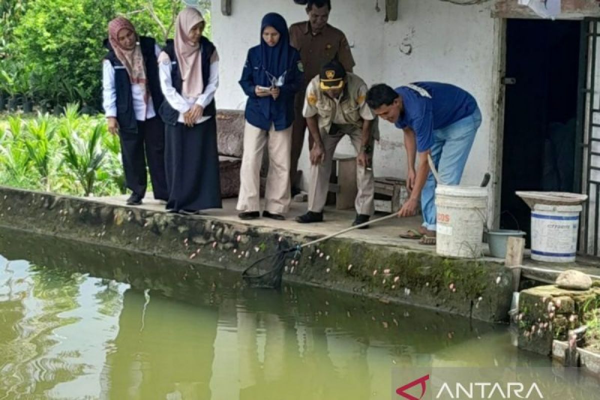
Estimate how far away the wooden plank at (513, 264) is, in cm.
745.3
